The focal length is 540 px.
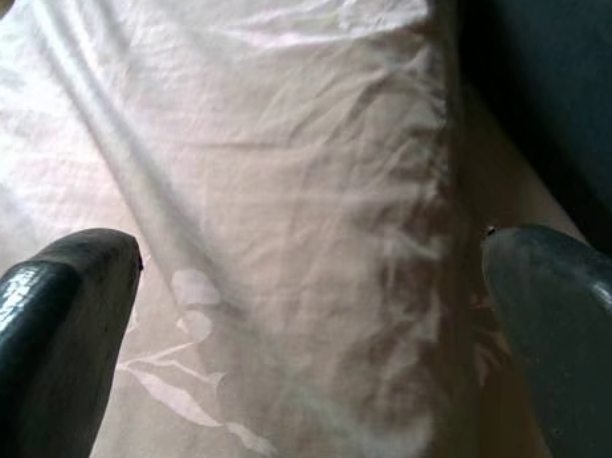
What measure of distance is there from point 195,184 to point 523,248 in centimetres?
18.8

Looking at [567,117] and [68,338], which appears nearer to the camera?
[68,338]

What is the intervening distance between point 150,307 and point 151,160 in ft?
0.303

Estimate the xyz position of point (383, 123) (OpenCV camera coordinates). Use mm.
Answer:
(40, -55, 278)

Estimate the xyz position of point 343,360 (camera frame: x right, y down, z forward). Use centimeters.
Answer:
(1.3, 4.7, 18.6)

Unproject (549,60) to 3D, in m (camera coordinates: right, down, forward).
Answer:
(0.179, -0.125, 0.396)

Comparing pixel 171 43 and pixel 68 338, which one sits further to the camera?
pixel 171 43

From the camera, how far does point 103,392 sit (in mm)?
85

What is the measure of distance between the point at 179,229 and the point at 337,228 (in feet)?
0.228

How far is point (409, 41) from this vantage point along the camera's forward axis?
0.327 meters

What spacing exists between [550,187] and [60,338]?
1.415ft

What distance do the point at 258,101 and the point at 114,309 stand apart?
0.222 meters

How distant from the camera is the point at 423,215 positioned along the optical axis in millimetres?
247

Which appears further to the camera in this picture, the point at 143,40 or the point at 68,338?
the point at 143,40

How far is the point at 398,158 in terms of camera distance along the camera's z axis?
26.4 cm

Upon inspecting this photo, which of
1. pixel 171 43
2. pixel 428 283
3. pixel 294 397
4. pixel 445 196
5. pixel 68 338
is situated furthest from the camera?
pixel 171 43

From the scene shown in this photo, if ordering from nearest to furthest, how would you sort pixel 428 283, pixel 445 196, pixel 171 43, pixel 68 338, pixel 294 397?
pixel 68 338 → pixel 294 397 → pixel 428 283 → pixel 445 196 → pixel 171 43

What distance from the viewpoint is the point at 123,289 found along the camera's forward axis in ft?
0.314

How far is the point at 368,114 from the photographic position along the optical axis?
28.1cm

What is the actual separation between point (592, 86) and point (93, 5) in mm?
357

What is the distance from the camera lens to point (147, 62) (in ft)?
1.098

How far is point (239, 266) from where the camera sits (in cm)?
21.4

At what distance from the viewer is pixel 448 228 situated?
0.849 ft
